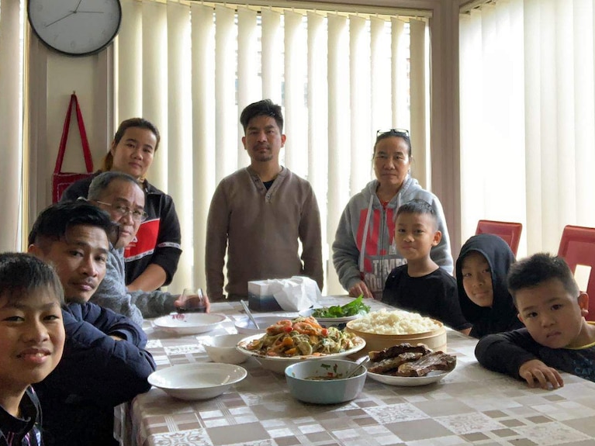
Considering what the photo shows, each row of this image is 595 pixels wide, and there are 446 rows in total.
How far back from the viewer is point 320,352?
52.9 inches

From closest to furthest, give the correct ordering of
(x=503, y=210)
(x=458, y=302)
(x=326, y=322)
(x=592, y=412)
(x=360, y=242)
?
(x=592, y=412) < (x=326, y=322) < (x=458, y=302) < (x=360, y=242) < (x=503, y=210)

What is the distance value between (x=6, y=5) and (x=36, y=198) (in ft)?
3.43

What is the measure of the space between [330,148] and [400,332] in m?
2.21

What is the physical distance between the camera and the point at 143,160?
8.52ft

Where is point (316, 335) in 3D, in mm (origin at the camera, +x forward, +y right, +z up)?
(1394, 46, -276)

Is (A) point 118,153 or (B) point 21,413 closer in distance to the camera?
(B) point 21,413

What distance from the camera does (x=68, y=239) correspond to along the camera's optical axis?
1461mm

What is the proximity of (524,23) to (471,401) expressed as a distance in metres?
2.51

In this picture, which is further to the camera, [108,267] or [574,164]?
[574,164]

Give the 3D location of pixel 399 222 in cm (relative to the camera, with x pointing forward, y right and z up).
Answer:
(233, 42, 0)

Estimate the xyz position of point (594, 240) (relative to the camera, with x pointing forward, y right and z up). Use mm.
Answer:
(2079, 1074, -62)

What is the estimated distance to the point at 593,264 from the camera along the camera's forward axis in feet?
6.78

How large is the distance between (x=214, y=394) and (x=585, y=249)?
1.57 m

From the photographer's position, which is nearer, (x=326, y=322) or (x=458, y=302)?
(x=326, y=322)

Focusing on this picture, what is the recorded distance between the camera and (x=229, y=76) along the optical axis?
11.1ft

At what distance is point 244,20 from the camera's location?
3.37 m

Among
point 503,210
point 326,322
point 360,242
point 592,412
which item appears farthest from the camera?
point 503,210

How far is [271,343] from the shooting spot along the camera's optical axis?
140 cm

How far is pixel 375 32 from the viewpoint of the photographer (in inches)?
143

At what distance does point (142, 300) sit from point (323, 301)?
2.45 ft

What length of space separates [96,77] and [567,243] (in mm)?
2527

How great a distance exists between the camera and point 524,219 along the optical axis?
123 inches
